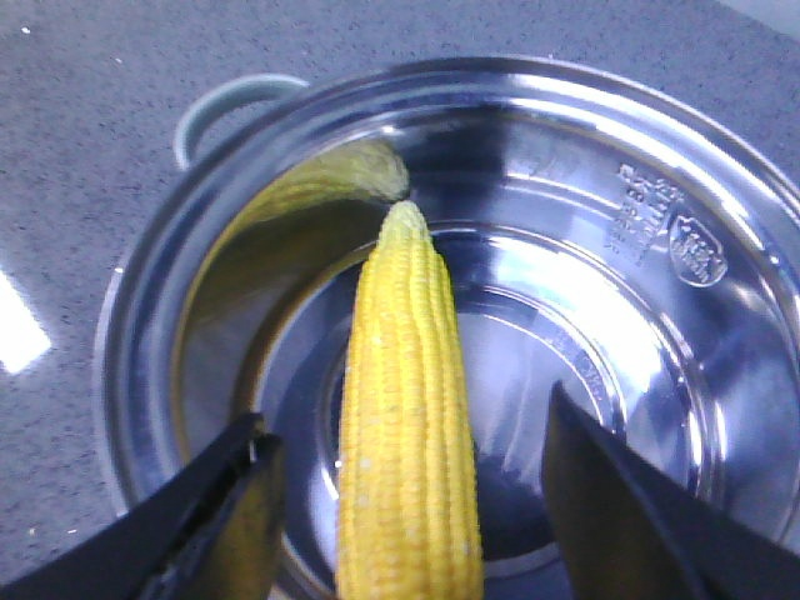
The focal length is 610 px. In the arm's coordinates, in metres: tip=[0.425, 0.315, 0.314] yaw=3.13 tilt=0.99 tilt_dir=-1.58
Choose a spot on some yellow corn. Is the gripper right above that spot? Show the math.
Yellow corn: at (409, 536)
Where the gripper would land: (415, 560)
Offset right in the image ~ -0.002 m
Offset up in the image ~ 0.007 m
Image right, in the arm's axes = (cos(yaw), sin(yaw)) = (cos(3.13), sin(3.13)) = (-1.000, 0.012)
Image up, in the arm's axes = (-sin(yaw), cos(yaw)) = (-0.012, -1.000)
Move = offset right * image right + offset up * image up = -0.002 * (-1.000, 0.012) + 0.007 * (-0.012, -1.000) = (0.002, -0.007) m
New position = tip + move = (0.425, 0.315) + (0.002, -0.007) = (0.427, 0.308) m
Distance to move = sqrt(0.002**2 + (-0.007)**2) = 0.007 m
Lined up (within 0.02 m)? 0.007 < 0.02, so yes
